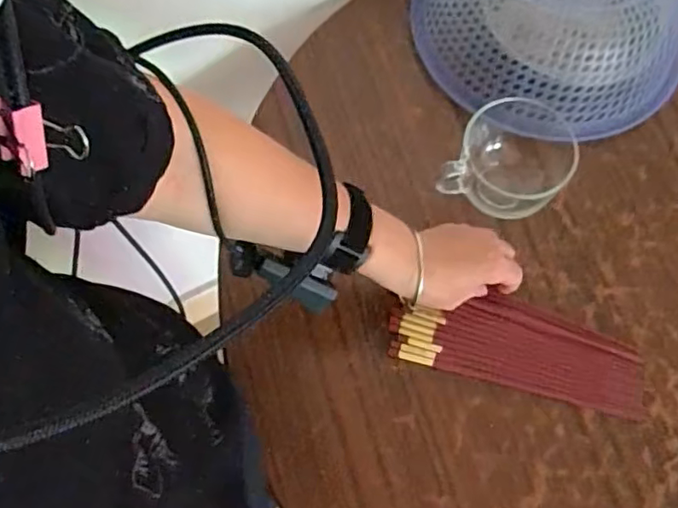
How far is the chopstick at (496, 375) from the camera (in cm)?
55.5
